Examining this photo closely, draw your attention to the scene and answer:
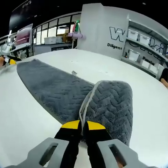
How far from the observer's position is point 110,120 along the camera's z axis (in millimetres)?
115

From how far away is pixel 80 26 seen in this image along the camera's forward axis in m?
2.175

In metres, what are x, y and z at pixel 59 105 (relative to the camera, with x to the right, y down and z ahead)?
(-0.057, 0.052, 0.163)

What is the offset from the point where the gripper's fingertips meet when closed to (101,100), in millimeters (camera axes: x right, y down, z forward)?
(28, -28, 18)

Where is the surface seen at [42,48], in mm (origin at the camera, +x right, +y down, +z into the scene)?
(-1401, -1262, 2053)

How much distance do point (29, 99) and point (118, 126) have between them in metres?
0.231

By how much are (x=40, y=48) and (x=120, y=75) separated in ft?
9.117

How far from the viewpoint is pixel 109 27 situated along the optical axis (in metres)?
1.904

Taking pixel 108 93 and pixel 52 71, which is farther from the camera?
pixel 52 71

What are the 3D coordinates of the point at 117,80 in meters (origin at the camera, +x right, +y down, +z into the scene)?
(0.163, -0.021, 0.340)

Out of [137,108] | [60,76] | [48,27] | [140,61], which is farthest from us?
[48,27]

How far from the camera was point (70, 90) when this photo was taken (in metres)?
0.212

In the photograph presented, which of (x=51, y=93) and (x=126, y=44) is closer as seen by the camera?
(x=51, y=93)

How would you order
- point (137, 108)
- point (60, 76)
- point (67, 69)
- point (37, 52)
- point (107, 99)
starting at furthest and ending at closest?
point (37, 52), point (67, 69), point (60, 76), point (137, 108), point (107, 99)

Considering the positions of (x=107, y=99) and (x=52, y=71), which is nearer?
(x=107, y=99)

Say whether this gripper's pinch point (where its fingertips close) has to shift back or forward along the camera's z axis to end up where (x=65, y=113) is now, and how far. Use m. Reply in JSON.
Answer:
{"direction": "forward", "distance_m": 0.024}

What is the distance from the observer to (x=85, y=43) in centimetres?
249.2

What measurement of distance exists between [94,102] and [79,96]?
0.062 meters

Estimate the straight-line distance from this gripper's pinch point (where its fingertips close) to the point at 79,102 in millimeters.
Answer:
59

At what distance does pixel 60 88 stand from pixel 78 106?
0.088 meters

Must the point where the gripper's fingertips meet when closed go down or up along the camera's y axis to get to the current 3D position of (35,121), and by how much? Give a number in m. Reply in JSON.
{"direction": "down", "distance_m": 0.022}

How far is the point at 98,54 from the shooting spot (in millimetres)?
896

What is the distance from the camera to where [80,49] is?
2.661 metres

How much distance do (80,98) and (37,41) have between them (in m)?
6.779

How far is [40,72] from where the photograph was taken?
0.924 feet

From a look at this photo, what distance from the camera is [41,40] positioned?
4381mm

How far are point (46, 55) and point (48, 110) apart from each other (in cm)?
62.1
